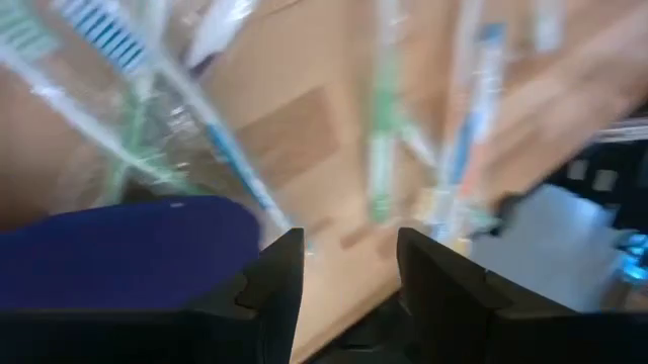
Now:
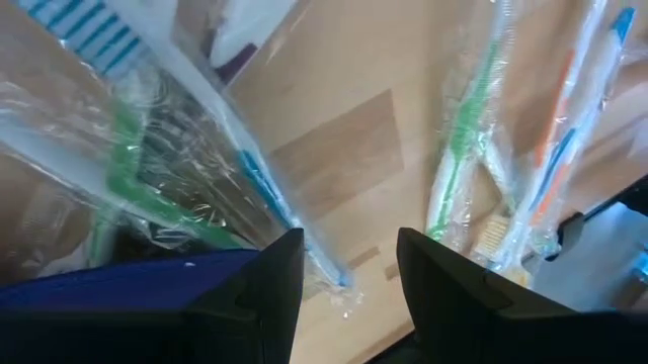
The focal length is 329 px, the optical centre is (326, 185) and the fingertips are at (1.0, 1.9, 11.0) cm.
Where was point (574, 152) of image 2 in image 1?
[485, 134]
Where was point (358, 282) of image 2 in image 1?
[316, 248]
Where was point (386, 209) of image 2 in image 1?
[332, 181]
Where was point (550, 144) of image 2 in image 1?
[459, 127]
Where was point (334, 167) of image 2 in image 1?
[286, 144]
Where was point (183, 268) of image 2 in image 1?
[170, 207]
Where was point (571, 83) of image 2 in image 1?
[464, 79]
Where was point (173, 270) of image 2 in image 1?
[162, 208]
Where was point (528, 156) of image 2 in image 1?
[442, 137]
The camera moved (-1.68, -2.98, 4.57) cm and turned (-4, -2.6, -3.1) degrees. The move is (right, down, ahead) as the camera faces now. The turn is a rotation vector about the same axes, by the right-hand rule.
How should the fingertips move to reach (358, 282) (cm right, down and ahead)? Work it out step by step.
Match in image 1: (316, 248)
Lens distortion: small
Without the rotation = (316, 248) rotated by (4, 2.6, 3.1) degrees = (328, 224)
Disparity in y = 224 - 282 = -58 px
Pixels from centre = 224 - 185 = 39 px
Depth = (focal length × move down - pixels from centre × move ahead) / disparity = (329 × (-2.98) - 39 × 4.57) / (-58) = (-980.42 - 178.23) / (-58) = -1158.65 / (-58) = 20.0 cm
Right of the camera = (x - centre x) × depth / focal length = (358 - 326) × 20.0 / 329 = 1.9 cm
Down from the camera = (y - centre y) × depth / focal length = (282 - 185) × 20.0 / 329 = 5.9 cm
From the fingertips = (right, down, depth) - fingertips = (1.9, 5.9, 20.0) - (1.0, 1.9, 11.0) = (0.9, 4.0, 9.0) cm
Between the fingers? no
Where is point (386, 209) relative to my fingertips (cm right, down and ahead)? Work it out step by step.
Match in image 1: (332, 181)
Lens distortion: small
Without the rotation = (332, 181) rotated by (4, 2.6, 3.1) degrees = (348, 159)
Disparity in y = 159 - 209 = -50 px
Pixels from centre = 159 - 185 = -26 px
Depth = (focal length × move down - pixels from centre × move ahead) / disparity = (329 × (-2.98) - (-26) × 4.57) / (-50) = (-980.42 - (-118.82)) / (-50) = -861.6 / (-50) = 17.2 cm
Right of the camera = (x - centre x) × depth / focal length = (386 - 326) × 17.2 / 329 = 3.1 cm
Down from the camera = (y - centre y) × depth / focal length = (209 - 185) × 17.2 / 329 = 1.3 cm
From the fingertips = (right, down, depth) - fingertips = (3.1, 1.3, 17.2) - (1.0, 1.9, 11.0) = (2.1, -0.6, 6.2) cm
Between the fingers? no
